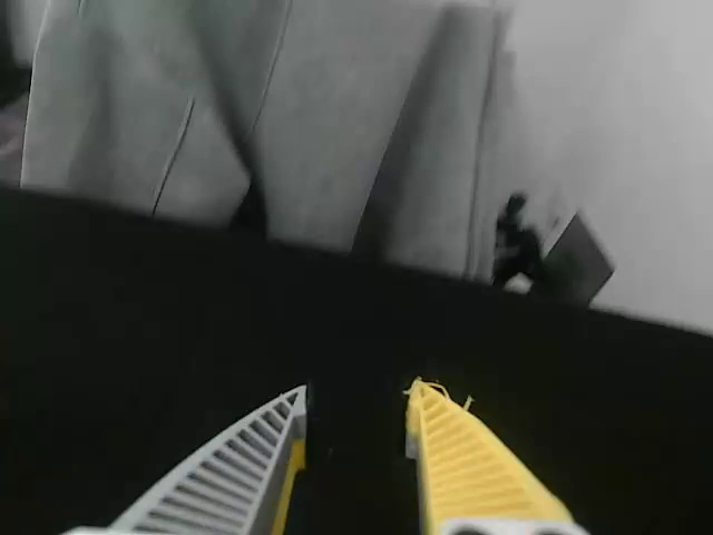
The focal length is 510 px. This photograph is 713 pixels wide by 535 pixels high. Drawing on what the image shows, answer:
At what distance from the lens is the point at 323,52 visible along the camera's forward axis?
53.0 cm

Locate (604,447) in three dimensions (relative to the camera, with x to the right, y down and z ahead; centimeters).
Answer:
(19.4, 13.8, 38.0)

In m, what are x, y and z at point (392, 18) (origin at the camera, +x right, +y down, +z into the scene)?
(0.049, -0.250, 0.522)

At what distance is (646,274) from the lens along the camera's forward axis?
1.129 metres

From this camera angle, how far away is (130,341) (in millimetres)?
359

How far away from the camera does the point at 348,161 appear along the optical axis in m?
0.613

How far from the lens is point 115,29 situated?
483 mm

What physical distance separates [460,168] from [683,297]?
2.092ft

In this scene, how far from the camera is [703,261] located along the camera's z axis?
3.220 feet

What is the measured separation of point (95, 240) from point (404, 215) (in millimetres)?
435

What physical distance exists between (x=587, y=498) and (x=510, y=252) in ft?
4.658

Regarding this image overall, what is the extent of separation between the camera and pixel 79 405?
31.8 cm

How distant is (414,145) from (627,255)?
0.806 meters

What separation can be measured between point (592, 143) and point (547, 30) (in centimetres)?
43.2

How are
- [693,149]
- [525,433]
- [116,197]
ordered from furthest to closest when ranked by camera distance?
[693,149] > [116,197] > [525,433]

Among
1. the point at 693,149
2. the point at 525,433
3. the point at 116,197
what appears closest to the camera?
the point at 525,433

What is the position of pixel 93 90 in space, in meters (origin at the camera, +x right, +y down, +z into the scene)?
(-0.254, -0.173, 0.513)

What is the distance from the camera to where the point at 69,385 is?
0.326m

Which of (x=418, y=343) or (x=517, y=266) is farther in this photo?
(x=517, y=266)

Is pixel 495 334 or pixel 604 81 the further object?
pixel 604 81

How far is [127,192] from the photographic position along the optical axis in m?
0.582

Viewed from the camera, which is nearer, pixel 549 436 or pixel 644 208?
pixel 549 436

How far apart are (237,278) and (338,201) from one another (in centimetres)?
24.9
